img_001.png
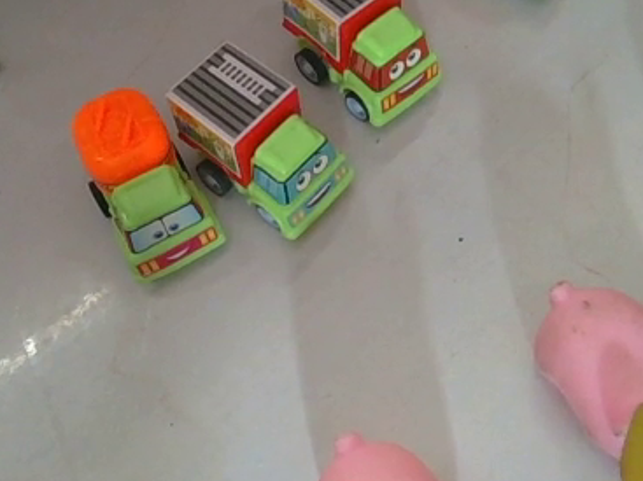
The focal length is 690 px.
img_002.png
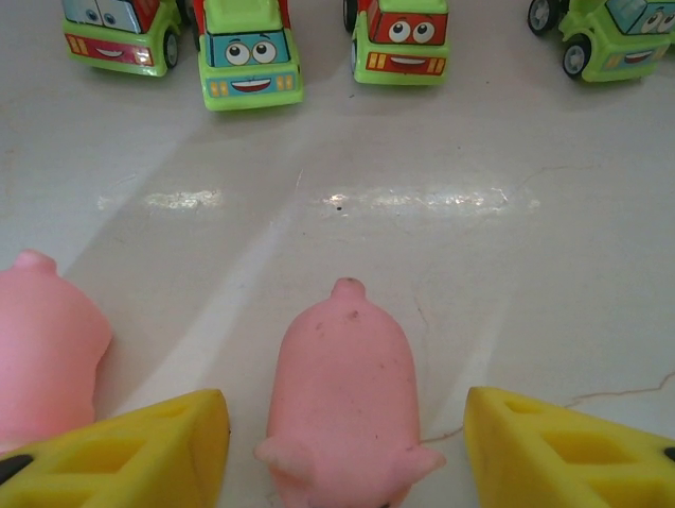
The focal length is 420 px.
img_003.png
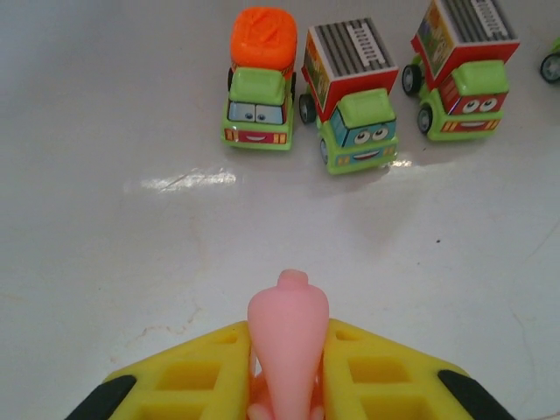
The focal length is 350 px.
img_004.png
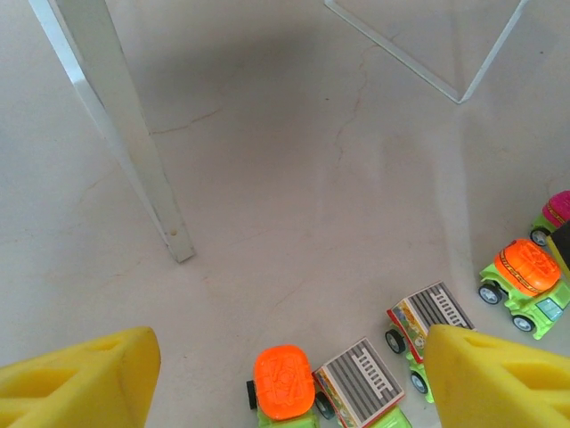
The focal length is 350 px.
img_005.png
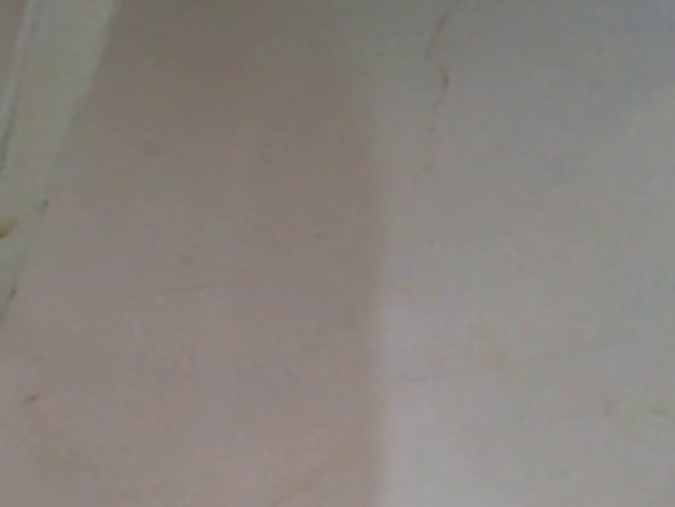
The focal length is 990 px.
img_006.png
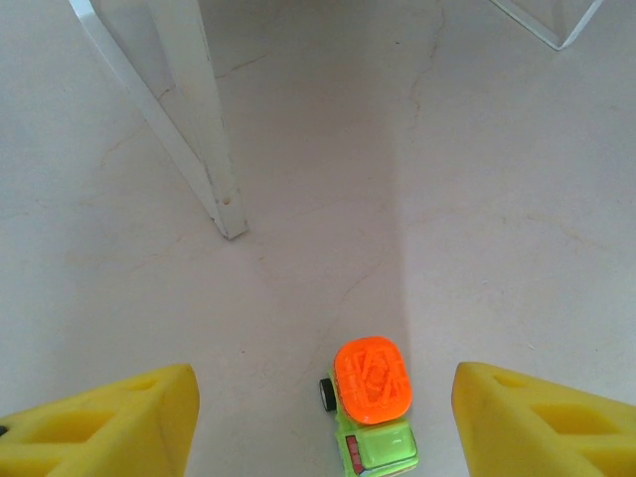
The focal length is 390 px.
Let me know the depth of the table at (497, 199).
About 22.1 centimeters from the camera.
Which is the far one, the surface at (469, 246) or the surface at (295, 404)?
The surface at (469, 246) is the more distant one.
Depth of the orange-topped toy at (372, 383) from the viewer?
Around 13.6 centimeters.
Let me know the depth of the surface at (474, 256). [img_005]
Maybe 24.0 centimeters.
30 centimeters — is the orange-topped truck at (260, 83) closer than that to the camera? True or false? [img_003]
true
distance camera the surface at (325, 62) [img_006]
Close to 26.3 centimeters.
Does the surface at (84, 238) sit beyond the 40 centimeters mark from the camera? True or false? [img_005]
false
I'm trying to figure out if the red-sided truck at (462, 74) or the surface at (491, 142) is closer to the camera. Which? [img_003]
The red-sided truck at (462, 74) is nearer the lens.
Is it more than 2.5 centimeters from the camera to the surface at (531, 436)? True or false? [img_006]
true
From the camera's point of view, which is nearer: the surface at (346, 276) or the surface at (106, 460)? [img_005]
The closer one is the surface at (106, 460).
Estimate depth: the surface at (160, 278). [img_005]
About 19.4 centimeters from the camera.
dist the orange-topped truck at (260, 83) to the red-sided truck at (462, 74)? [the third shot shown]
Just about 7.7 centimeters.
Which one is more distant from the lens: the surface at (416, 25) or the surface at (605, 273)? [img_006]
That's the surface at (416, 25).
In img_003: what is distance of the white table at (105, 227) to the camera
It's 13.5 centimeters away.
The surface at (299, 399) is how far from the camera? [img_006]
Roughly 16.5 centimeters from the viewpoint.
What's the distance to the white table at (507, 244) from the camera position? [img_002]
I'd estimate 11.8 centimeters.
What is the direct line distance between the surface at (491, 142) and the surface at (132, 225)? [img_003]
Around 15.7 centimeters.
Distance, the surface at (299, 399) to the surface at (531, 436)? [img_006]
It comes to 11.8 centimeters.
